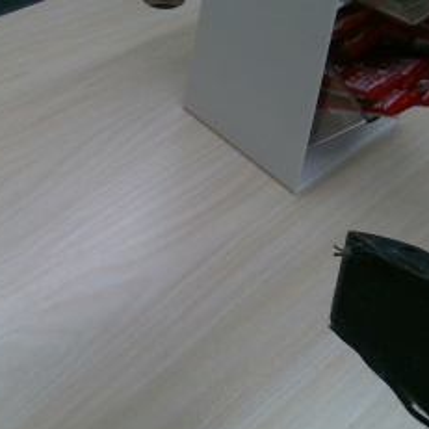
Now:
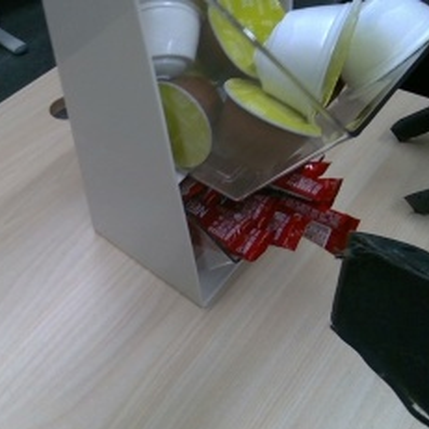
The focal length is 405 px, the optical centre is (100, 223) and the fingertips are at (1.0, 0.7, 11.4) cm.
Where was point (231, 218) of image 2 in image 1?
[373, 73]
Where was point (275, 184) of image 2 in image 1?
out of view
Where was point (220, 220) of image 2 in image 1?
[358, 75]
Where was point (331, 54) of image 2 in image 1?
out of view
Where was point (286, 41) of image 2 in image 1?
out of view
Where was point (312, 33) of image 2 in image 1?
out of view
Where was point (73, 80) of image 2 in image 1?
out of view
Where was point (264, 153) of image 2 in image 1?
out of view
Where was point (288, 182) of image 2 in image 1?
out of view
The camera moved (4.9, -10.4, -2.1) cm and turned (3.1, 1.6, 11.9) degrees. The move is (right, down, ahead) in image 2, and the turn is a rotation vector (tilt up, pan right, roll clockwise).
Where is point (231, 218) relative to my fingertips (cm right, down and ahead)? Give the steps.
In image 1: (373, 73)
Lens distortion: small
Corrected for the turn = (373, 73) rotated by (-3.1, -1.6, -11.9) degrees = (318, 50)
Shift in y = 50 - 218 = -168 px
Pixels from centre = 50 - 223 = -173 px
Depth = (focal length * move down - pixels from centre * move ahead) / shift = (405 * (-10.4) - (-173) * (-2.1)) / (-168) = (-4212 - 363.3) / (-168) = -4575.3 / (-168) = 27.2 cm
Right of the camera = (x - centre x) * depth / focal length = (231 - 100) * 27.2 / 405 = 8.8 cm
Down from the camera = (y - centre y) * depth / focal length = (218 - 223) * 27.2 / 405 = -0.3 cm
Offset = (right, down, depth) - fingertips = (8.8, -0.3, 27.2) - (1.0, 0.7, 11.4) = (7.8, -1.0, 15.8) cm
Would closing now pinch that exact spot? no
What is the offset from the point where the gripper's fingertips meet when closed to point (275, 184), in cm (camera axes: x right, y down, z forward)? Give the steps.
In image 1: out of view, so can't triangulate
Depth: about 26.1 cm
Right of the camera = (x - centre x) * depth / focal length = (275 - 100) * 26.1 / 405 = 11.3 cm
Down from the camera = (y - centre y) * depth / focal length = (184 - 223) * 26.1 / 405 = -2.5 cm
Offset = (right, down, depth) - fingertips = (11.3, -2.5, 26.1) - (1.0, 0.7, 11.4) = (10.3, -3.2, 14.7) cm
Would closing now pinch that exact spot? no
